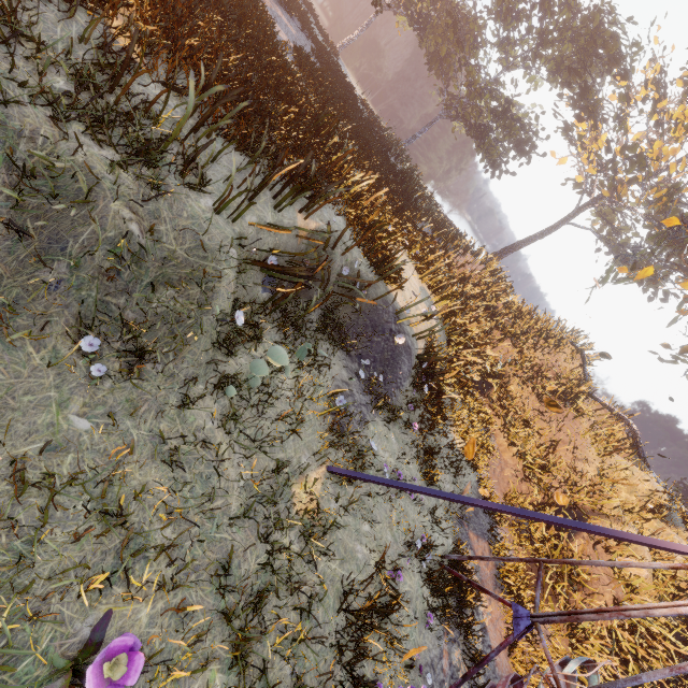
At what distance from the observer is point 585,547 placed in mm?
11500

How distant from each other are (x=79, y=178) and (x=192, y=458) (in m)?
3.36

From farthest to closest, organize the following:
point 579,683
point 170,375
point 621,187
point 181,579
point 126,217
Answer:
1. point 621,187
2. point 579,683
3. point 170,375
4. point 126,217
5. point 181,579

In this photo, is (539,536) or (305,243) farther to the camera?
(539,536)

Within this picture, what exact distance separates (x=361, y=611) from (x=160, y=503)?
124 inches

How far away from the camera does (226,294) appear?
470 centimetres

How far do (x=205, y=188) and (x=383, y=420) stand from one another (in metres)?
5.95

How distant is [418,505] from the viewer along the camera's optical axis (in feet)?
25.1

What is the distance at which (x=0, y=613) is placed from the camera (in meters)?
2.53

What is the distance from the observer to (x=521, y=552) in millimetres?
11695

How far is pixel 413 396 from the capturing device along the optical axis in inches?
384

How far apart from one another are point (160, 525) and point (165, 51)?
22.9ft

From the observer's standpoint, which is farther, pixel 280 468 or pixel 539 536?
pixel 539 536

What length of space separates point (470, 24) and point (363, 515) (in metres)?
37.9

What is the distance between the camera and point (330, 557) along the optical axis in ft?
15.8

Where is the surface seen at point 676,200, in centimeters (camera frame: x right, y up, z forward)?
(2350, 1014, 2430)

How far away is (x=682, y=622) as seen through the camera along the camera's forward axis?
37.6 ft

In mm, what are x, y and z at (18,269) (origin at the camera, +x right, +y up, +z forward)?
(-3323, 764, 3516)

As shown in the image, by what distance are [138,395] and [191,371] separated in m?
0.71

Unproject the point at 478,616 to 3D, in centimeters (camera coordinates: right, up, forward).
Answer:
(321, -649, 819)

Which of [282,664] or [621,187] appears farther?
[621,187]

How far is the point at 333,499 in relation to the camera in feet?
18.8

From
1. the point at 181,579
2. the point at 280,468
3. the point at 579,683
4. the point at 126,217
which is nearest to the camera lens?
the point at 181,579
